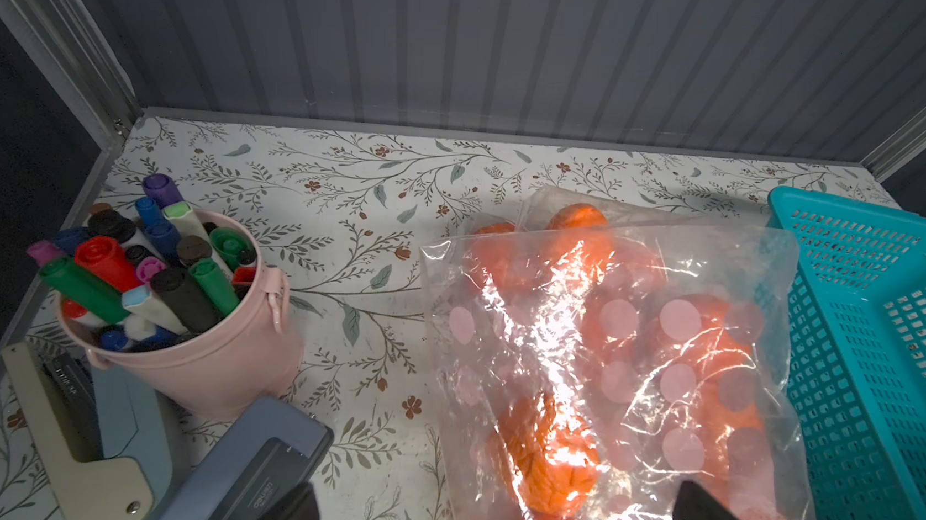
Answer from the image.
**How far does the hand have to reach forward to get level with the pink cup seen at (238, 362)? Use cm. Answer in a sentence.**
In the gripper's forward direction, the gap from the tips to the pink cup seen at (238, 362) measures 12.3 cm.

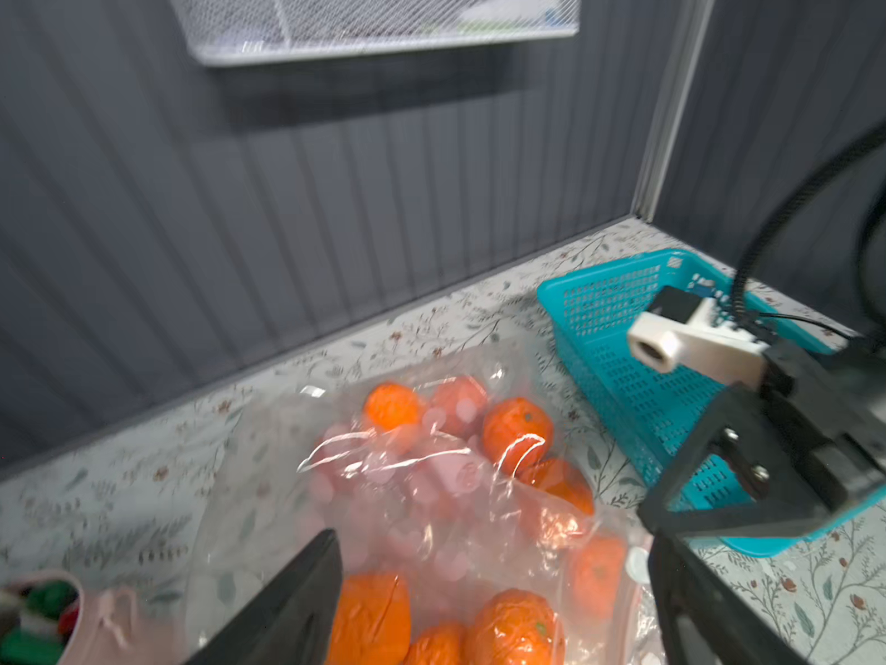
**How far does the hand have to reach forward to get level with the orange seen at (516, 637)? Use cm. Answer in a sentence.**
In the gripper's forward direction, the gap from the tips to the orange seen at (516, 637) measures 6.0 cm.

